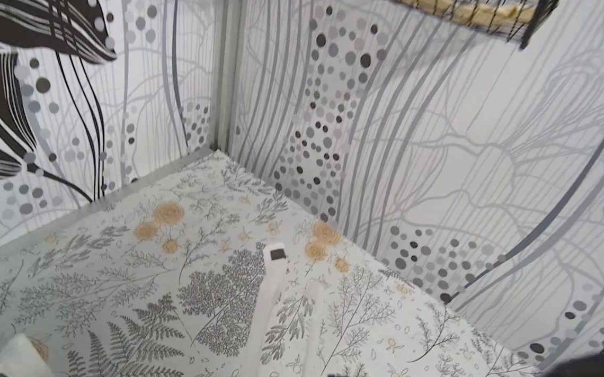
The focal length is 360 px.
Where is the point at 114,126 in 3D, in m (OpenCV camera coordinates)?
(-0.247, -0.076, 0.456)

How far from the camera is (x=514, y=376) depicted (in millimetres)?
417

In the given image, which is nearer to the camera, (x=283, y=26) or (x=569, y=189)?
(x=569, y=189)

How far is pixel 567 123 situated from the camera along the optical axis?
14.64 inches

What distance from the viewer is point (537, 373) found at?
1.404ft

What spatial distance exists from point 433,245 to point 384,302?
0.114 meters

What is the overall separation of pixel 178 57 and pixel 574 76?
1.493 feet

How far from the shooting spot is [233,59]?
53.8 centimetres

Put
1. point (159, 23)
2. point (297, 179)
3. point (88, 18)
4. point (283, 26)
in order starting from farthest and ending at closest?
point (297, 179) → point (283, 26) → point (159, 23) → point (88, 18)

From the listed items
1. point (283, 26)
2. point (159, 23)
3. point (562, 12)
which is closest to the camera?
point (562, 12)

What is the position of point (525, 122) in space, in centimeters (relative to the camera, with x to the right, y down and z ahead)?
(23.1, -6.4, 39.1)

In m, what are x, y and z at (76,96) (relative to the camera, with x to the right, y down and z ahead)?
(-0.261, -0.099, 0.398)

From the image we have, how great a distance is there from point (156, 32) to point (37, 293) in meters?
0.315

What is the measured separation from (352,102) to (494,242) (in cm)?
24.0

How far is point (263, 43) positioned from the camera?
52.4 centimetres

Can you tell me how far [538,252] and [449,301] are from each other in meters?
0.138

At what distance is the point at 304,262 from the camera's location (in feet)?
1.515

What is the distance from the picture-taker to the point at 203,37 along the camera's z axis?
512 millimetres

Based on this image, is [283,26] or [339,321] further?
[283,26]

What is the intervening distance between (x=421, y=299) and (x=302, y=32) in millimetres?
362

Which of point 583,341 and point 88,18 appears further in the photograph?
point 583,341

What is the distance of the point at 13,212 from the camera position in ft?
1.288

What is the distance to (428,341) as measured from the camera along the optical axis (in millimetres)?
423
